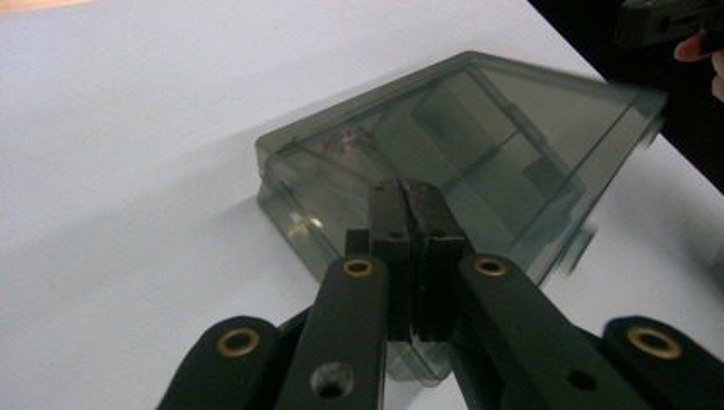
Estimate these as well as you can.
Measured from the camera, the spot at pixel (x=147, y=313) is 165 millimetres away.
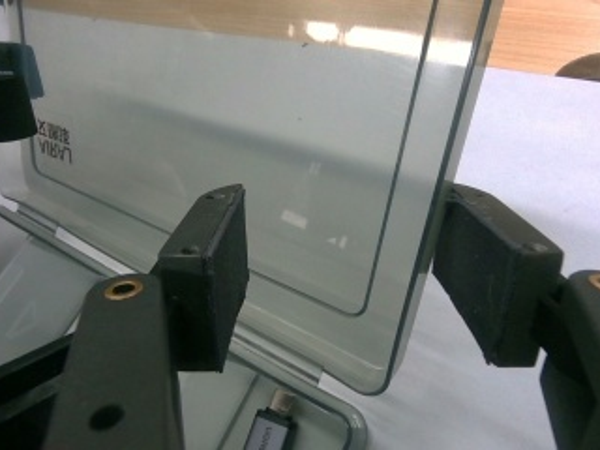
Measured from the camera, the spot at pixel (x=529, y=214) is 150 millimetres away.
